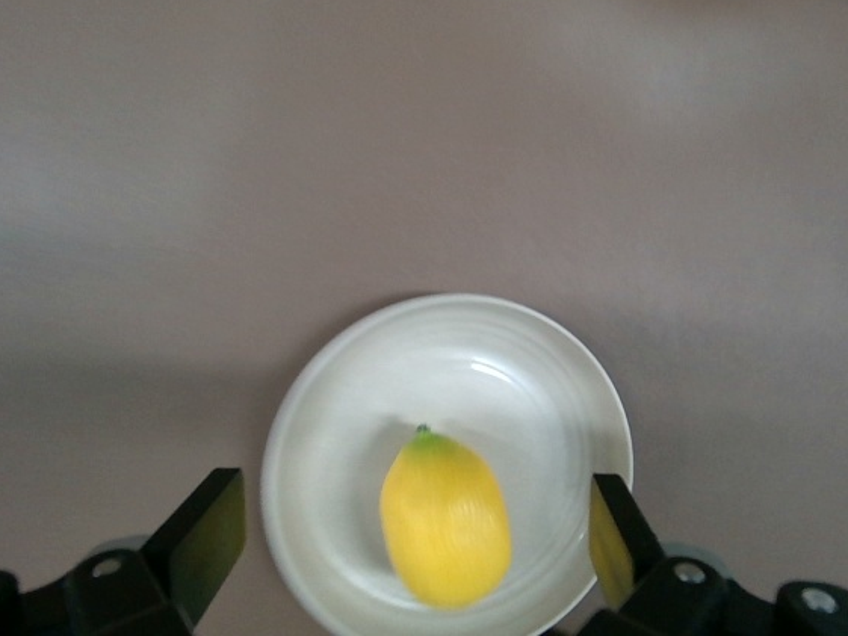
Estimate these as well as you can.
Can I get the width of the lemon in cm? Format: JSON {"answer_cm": 5.9}
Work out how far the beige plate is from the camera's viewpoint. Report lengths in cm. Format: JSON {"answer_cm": 30.6}
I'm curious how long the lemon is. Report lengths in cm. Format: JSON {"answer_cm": 8.4}
